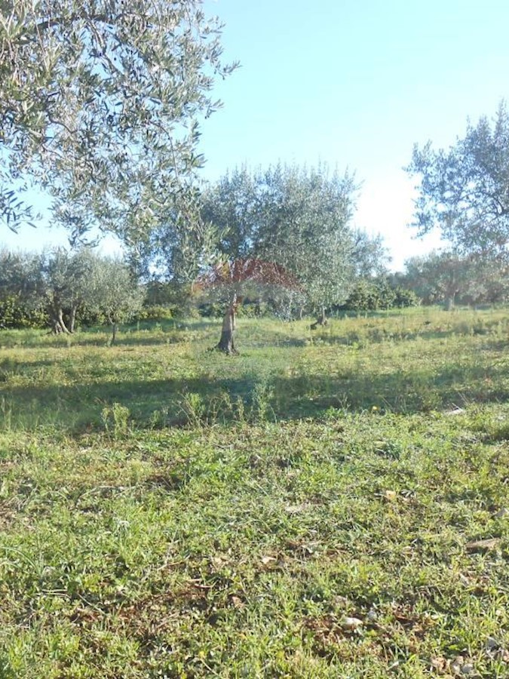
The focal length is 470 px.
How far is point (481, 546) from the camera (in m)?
3.730
